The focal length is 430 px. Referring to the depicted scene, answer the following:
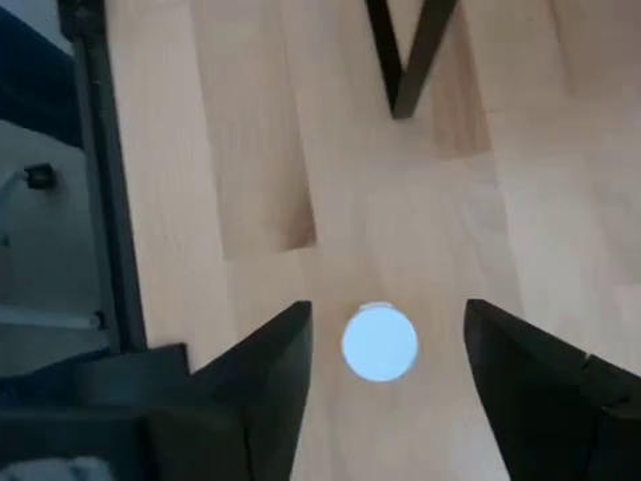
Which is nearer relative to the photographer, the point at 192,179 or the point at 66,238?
the point at 192,179

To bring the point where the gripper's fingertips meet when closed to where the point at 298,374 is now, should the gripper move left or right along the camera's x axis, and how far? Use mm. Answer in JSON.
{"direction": "left", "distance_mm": 22}

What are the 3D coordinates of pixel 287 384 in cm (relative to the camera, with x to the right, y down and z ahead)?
(-0.6, 2.6, 7.9)

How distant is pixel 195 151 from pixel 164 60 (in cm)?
5.1

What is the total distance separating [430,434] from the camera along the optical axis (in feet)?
0.650

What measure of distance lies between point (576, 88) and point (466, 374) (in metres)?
0.152

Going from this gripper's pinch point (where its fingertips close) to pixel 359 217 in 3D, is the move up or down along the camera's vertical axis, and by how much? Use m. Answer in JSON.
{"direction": "up", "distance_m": 0.030}

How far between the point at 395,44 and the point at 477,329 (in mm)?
170

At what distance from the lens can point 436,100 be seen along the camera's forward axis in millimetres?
213

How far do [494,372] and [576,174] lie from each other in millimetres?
160

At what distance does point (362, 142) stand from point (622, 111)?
0.131 metres

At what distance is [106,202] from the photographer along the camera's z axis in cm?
22.2

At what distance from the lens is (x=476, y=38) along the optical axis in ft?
0.704

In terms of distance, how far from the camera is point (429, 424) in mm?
198

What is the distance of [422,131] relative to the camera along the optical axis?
8.36 inches

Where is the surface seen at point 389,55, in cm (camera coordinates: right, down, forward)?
(3.5, -9.3, 21.5)

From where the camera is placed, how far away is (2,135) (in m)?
1.070

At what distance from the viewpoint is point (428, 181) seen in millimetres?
210

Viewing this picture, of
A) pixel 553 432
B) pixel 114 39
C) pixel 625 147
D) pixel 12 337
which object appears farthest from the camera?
pixel 12 337

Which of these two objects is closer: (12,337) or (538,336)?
(538,336)

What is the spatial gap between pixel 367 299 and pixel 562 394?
14.3 cm

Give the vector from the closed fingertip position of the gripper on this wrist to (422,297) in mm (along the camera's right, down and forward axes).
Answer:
(32, 8, 96)

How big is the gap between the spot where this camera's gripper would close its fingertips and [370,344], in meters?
0.039

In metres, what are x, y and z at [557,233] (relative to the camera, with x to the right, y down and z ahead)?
(0.115, -0.004, 0.202)

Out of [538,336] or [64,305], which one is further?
[64,305]

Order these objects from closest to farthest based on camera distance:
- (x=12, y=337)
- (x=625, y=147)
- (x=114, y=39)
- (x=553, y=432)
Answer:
(x=553, y=432)
(x=625, y=147)
(x=114, y=39)
(x=12, y=337)

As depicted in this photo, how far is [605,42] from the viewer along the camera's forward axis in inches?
8.23
